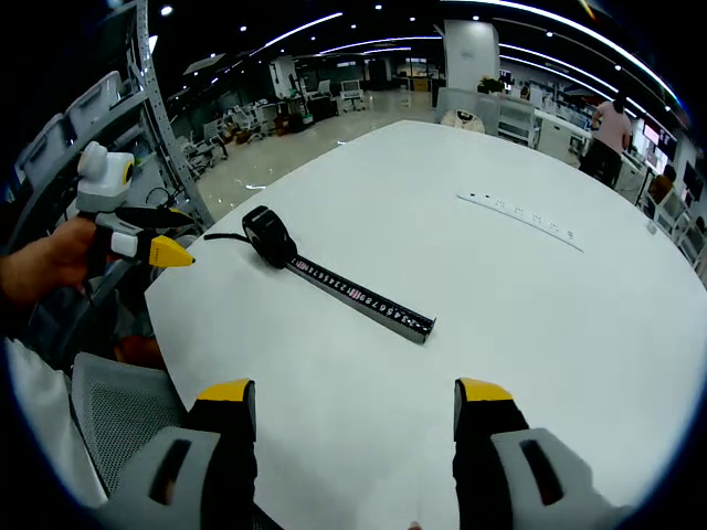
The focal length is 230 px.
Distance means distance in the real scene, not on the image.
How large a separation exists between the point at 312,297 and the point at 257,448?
0.676 ft

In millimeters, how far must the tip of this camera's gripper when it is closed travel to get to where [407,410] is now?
115

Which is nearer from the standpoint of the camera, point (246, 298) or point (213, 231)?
point (246, 298)

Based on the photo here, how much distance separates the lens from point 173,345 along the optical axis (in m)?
0.28

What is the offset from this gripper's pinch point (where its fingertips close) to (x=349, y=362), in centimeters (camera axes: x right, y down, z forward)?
(-1.3, 3.7, 11.7)

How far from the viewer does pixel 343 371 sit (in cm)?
23.7

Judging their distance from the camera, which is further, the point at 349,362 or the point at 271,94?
the point at 271,94

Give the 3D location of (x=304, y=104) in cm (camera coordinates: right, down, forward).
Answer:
(-106.3, -333.4, 367.5)

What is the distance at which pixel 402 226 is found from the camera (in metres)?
0.38

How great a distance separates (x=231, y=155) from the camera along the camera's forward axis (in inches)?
144.54

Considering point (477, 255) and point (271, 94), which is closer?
point (477, 255)

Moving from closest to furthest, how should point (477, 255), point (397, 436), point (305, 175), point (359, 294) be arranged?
point (397, 436) < point (359, 294) < point (477, 255) < point (305, 175)

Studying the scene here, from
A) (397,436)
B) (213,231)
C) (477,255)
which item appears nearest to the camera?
(397,436)

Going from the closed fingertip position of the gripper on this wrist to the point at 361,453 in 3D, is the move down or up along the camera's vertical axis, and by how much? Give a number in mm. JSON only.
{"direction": "down", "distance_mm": 112}

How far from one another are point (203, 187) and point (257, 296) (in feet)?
11.85

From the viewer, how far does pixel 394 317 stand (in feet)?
0.84

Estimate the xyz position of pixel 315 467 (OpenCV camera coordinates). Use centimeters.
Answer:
(-4.2, 19.2, 16.8)

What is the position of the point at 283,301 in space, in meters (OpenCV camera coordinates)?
(-0.103, 0.040, 0.309)

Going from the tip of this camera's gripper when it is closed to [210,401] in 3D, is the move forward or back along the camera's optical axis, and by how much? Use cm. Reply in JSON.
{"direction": "back", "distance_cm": 5.5}

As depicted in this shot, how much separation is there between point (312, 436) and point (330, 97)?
5528mm

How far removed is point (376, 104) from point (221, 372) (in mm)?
5957

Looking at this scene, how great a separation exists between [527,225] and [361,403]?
1.357 ft

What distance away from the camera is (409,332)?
0.812 feet

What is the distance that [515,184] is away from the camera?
45.6 cm

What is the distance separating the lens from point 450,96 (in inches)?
45.34

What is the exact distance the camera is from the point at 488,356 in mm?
222

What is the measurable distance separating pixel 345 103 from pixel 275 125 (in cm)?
171.0
